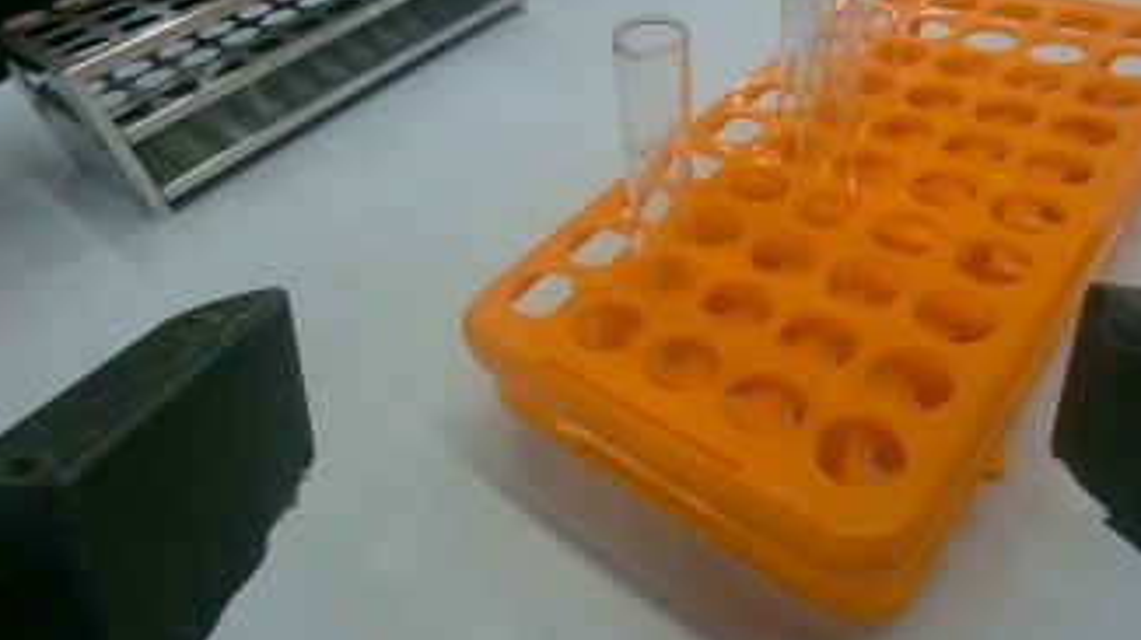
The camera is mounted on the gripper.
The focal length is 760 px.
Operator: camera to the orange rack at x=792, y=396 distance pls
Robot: The depth is 17 centimeters.
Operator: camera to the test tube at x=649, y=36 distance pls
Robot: The depth is 15 centimeters.
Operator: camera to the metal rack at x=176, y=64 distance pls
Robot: The depth is 34 centimeters.
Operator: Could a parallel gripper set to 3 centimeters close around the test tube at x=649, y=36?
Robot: yes
